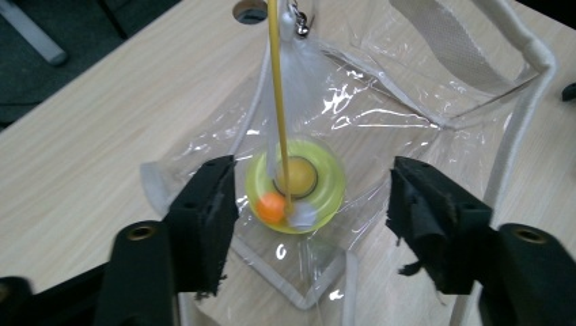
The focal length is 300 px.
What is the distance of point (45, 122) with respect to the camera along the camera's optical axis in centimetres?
32.6

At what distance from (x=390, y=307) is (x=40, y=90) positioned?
136.2cm

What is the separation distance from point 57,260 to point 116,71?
21.7 centimetres

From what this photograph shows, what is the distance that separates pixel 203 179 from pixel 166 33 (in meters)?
0.361

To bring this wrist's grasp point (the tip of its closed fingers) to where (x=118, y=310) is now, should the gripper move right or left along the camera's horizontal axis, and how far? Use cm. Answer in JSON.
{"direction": "left", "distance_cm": 3.7}

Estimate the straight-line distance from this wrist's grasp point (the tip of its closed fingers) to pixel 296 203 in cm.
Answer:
13.1

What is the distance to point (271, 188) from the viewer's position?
0.804ft

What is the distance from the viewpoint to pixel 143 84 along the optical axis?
0.346 m

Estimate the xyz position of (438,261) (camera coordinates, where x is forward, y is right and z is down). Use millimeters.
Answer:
(75, 39, 25)

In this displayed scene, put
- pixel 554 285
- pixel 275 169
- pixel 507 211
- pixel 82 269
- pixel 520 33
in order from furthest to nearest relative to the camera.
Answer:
pixel 507 211 > pixel 82 269 > pixel 275 169 > pixel 520 33 > pixel 554 285

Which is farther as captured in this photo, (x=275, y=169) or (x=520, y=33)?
(x=275, y=169)

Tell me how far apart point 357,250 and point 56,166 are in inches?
12.62

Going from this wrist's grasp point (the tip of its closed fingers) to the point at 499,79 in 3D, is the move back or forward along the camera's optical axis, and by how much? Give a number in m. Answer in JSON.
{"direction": "forward", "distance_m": 0.051}

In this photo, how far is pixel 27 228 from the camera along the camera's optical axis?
11.15 inches

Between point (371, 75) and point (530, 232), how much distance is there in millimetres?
308

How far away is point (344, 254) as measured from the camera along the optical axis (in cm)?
27.4

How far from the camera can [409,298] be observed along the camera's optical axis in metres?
0.265

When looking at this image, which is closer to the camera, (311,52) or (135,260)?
(135,260)

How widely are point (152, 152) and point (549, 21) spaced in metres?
0.528

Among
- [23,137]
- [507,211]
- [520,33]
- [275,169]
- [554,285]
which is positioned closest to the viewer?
[554,285]

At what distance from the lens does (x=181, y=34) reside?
14.78 inches

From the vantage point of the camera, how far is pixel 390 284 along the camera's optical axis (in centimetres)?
26.9

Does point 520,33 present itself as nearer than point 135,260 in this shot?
No

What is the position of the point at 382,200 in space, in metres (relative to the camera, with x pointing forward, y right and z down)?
(0.297, 0.095, 0.037)

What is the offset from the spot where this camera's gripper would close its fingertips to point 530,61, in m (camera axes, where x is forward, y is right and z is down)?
(0.018, 0.099, -0.053)

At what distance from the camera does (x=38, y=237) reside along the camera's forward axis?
0.920 feet

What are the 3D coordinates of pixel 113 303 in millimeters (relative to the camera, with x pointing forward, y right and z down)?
(49, -29, 23)
